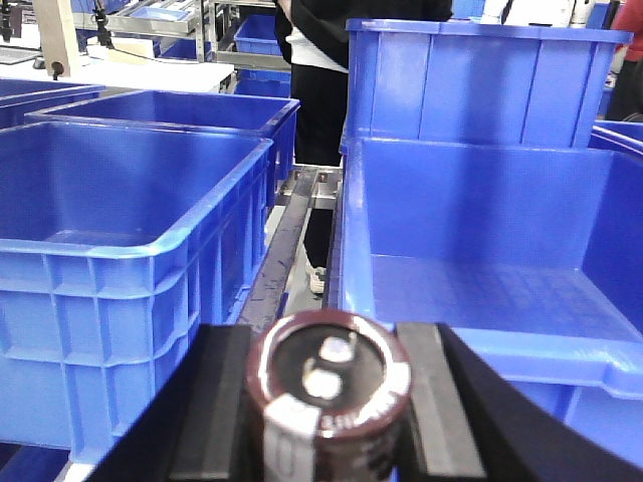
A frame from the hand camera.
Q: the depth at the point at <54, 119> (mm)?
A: ~632 millimeters
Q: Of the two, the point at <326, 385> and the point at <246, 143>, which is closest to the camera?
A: the point at <326, 385>
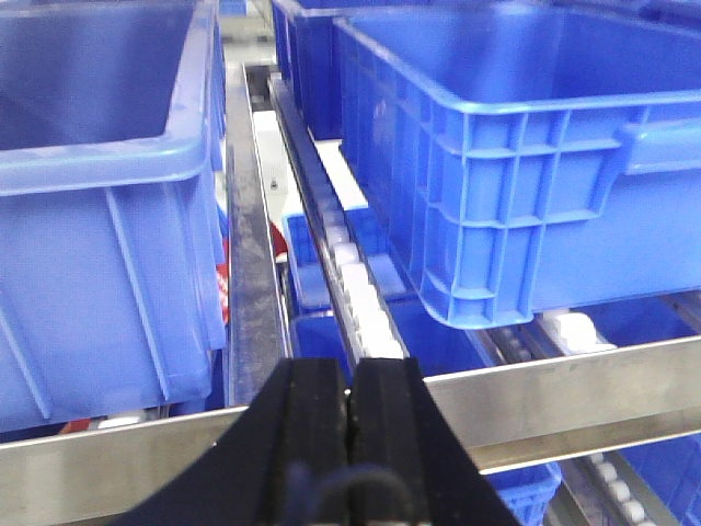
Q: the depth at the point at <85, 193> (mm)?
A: ~247 millimeters
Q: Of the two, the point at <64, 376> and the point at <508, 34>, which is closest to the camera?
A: the point at <64, 376>
